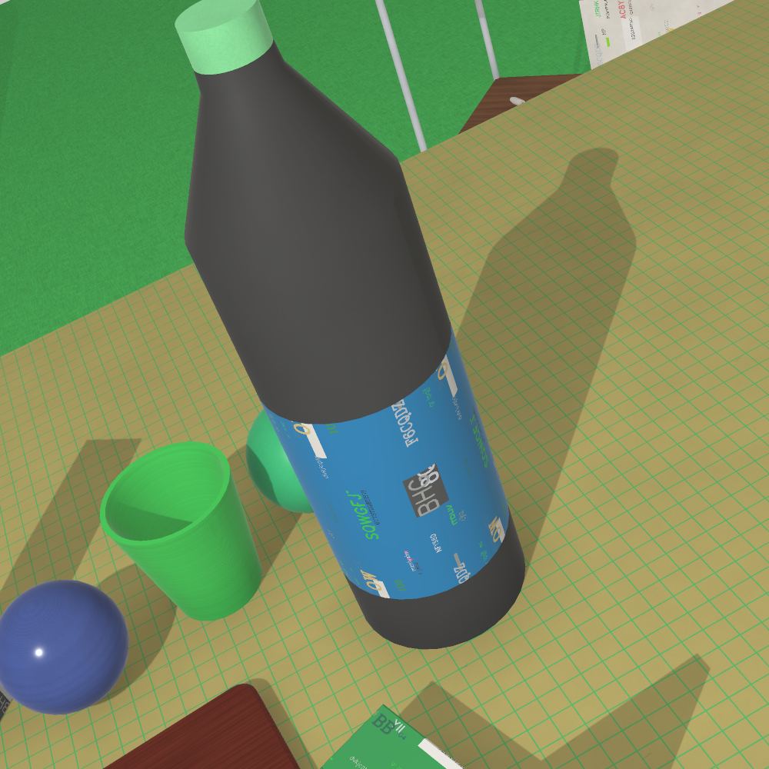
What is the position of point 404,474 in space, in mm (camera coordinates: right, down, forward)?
(8, 37, 475)

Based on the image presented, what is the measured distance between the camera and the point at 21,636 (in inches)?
21.51

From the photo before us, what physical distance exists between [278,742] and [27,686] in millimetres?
127

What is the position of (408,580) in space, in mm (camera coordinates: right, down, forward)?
(11, 89, 517)

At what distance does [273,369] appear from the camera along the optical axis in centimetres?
44.3

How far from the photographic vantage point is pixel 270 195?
399mm

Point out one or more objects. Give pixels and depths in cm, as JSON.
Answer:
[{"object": "bottle", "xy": [344, 336], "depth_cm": 42.6}]

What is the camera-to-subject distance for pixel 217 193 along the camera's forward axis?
0.406 metres

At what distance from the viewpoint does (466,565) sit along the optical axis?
0.520 meters

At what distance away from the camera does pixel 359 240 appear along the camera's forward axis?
40.8 centimetres

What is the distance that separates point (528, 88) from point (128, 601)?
1.156 m

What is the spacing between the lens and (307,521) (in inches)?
25.19

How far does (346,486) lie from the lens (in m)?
0.479

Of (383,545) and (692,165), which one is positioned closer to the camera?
(383,545)

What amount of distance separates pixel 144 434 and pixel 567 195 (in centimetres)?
33.8

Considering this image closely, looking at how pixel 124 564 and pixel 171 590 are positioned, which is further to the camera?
pixel 124 564

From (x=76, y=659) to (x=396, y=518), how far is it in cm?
17.9

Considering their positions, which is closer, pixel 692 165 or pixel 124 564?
pixel 124 564
